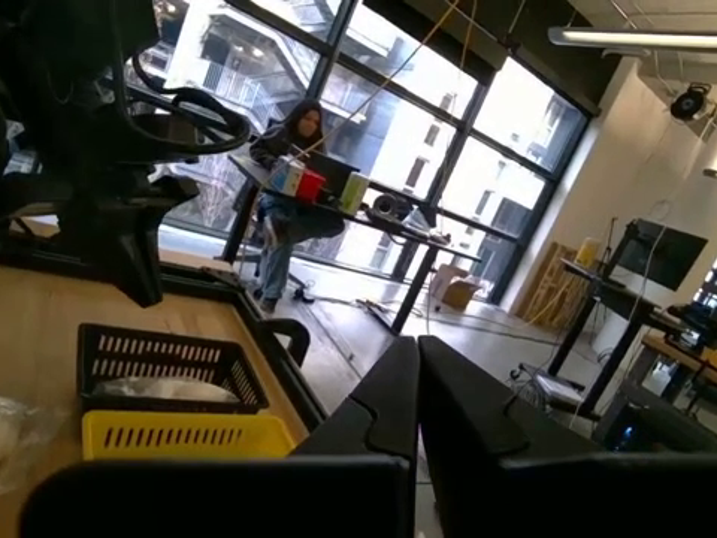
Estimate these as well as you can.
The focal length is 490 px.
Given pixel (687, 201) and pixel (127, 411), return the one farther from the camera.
pixel (687, 201)
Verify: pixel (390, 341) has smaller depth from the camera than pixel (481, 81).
yes
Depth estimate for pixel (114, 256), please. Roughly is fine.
0.4 m
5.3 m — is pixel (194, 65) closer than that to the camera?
yes
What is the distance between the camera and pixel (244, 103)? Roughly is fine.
3.5 m
